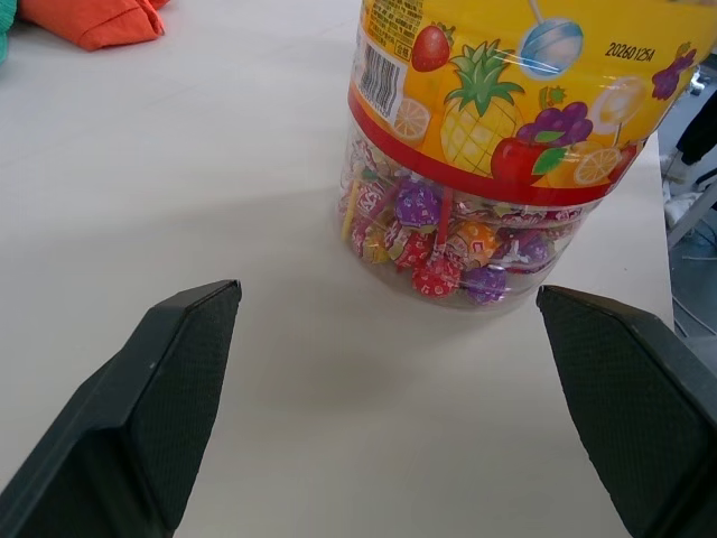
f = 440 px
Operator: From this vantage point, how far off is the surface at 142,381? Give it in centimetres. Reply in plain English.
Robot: From the viewpoint of this photo, the surface at 142,381 is 6.0 centimetres away.
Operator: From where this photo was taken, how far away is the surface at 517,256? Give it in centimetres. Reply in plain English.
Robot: In this image, the depth of the surface at 517,256 is roughly 18.8 centimetres.
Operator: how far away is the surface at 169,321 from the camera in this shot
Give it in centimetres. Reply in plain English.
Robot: From where the picture was taken, the surface at 169,321 is about 7.2 centimetres away.
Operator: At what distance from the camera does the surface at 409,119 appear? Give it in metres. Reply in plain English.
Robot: From the viewpoint of this photo, the surface at 409,119 is 0.160 metres away.
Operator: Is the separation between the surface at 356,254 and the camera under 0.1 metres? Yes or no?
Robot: No.
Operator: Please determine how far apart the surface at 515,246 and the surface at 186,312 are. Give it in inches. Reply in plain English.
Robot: The surface at 186,312 lies at a distance from the surface at 515,246 of about 5.7 inches.
